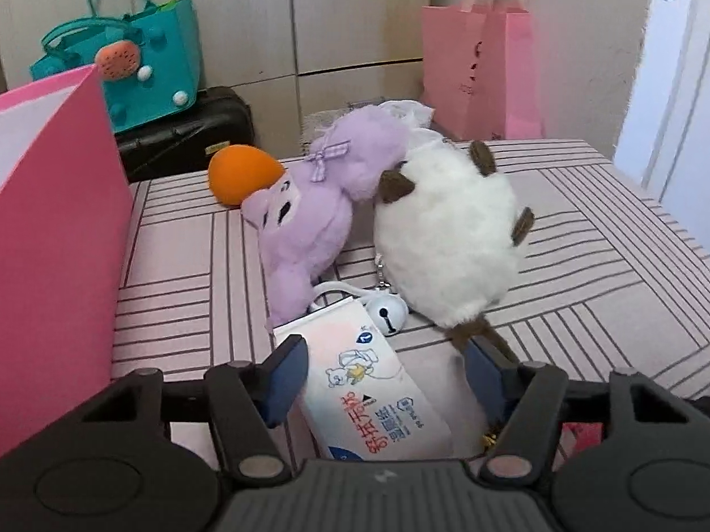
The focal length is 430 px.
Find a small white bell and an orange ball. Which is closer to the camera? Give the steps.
Small white bell: pixel (390, 316), depth ≈ 19.5 cm
Orange ball: pixel (241, 175), depth ≈ 26.0 cm
Comparison: 19.5 < 26.0
Answer: small white bell
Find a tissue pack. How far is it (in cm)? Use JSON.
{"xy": [371, 395], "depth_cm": 15.3}
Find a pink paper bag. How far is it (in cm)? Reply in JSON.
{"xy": [32, 259], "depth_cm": 11.5}
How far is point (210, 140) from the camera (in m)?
0.735
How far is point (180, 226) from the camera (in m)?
0.260
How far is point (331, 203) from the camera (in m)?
0.200
